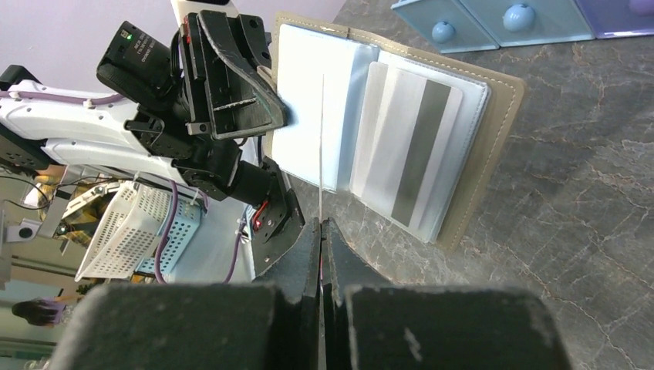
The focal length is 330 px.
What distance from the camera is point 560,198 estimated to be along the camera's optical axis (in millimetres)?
203

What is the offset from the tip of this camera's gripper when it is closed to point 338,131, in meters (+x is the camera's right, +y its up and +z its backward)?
(0.010, 0.049, -0.050)

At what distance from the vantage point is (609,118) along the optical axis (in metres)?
0.198

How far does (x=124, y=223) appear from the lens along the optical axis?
748 mm

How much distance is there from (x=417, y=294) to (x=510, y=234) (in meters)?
0.218

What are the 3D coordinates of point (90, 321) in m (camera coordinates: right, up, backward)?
(-0.023, -0.013, -0.032)

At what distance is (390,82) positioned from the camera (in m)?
0.170

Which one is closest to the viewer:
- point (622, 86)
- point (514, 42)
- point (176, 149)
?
point (622, 86)

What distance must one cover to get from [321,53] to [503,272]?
17.7cm

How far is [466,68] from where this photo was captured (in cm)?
14.5

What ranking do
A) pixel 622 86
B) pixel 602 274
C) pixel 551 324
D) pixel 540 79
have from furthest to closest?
pixel 540 79
pixel 622 86
pixel 602 274
pixel 551 324

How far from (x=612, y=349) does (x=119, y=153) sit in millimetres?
523

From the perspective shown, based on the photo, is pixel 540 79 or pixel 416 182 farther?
pixel 540 79

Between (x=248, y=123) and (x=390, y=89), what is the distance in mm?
126

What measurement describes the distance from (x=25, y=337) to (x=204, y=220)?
4585 millimetres

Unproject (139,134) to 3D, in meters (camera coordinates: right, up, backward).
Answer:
(-0.216, 0.060, -0.386)

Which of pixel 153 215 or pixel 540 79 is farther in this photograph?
pixel 153 215

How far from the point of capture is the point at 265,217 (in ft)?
1.704

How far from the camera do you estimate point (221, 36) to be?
0.257 metres

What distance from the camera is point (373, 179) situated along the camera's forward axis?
0.197 m

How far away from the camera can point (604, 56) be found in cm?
21.5

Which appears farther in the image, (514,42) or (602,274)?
(514,42)

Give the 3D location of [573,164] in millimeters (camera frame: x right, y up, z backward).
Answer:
(153, 13, -204)

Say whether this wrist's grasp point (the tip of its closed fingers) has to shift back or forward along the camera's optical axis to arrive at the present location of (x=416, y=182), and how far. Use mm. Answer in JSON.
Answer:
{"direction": "forward", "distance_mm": 26}

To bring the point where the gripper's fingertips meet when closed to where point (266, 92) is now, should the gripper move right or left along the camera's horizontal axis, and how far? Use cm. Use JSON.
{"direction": "left", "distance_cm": 3.9}

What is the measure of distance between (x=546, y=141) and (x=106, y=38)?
73.5 centimetres

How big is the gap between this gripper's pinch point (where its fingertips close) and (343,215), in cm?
22.8
